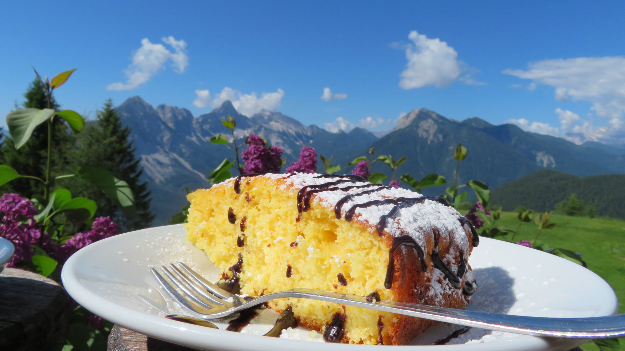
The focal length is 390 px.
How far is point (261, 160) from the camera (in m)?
0.525
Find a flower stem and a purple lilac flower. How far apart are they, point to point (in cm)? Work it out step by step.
Flower stem: pixel (48, 165), depth ≈ 46.8 cm
Purple lilac flower: pixel (86, 238), depth ≈ 46.5 cm
Difference across the image ≈ 9.9 cm
Depth difference = 46.8 - 46.5 = 0.3 cm
Distance = sqrt(difference across the image^2 + depth difference^2) = sqrt(9.9^2 + 0.3^2) = 9.9 cm
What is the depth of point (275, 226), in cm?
36.4
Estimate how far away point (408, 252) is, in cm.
28.1
